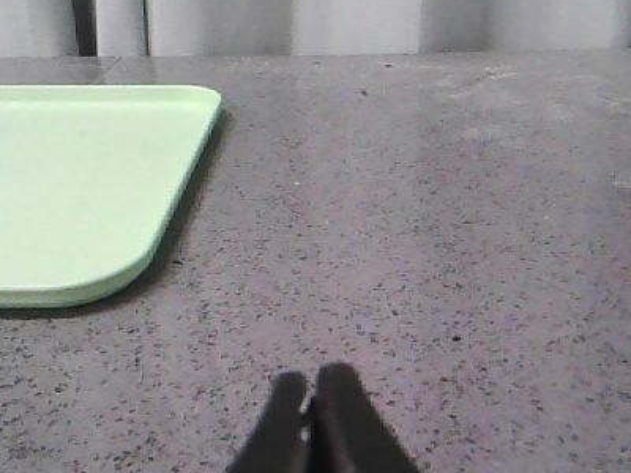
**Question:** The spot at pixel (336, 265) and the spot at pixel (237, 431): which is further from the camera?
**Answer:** spot at pixel (336, 265)

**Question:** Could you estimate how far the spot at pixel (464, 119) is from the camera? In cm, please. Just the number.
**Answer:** 49.1

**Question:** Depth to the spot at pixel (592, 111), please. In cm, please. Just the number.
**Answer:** 49.7

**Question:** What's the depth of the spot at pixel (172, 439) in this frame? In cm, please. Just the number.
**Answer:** 23.7

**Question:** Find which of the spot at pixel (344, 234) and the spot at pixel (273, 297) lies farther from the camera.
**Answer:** spot at pixel (344, 234)

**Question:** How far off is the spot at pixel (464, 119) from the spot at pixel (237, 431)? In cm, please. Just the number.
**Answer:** 30.9

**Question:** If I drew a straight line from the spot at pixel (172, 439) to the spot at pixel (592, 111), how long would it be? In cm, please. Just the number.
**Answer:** 36.9

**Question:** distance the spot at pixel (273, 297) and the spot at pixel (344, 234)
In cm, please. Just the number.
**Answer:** 6.1

